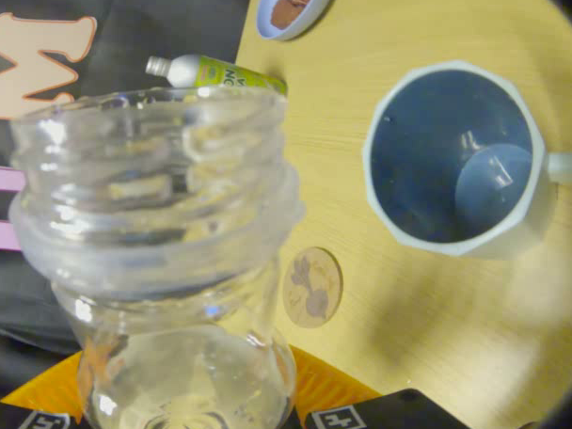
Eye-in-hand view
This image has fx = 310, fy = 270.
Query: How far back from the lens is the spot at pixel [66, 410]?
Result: 5.7 centimeters.
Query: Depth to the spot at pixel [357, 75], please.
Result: 29.8 centimeters.
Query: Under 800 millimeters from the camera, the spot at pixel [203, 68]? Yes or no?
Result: Yes.
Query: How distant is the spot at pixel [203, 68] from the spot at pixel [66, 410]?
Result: 39.5 centimeters.
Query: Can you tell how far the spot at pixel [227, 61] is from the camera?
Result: 69.2 centimeters.
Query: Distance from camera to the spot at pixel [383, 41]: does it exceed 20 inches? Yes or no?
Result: No.
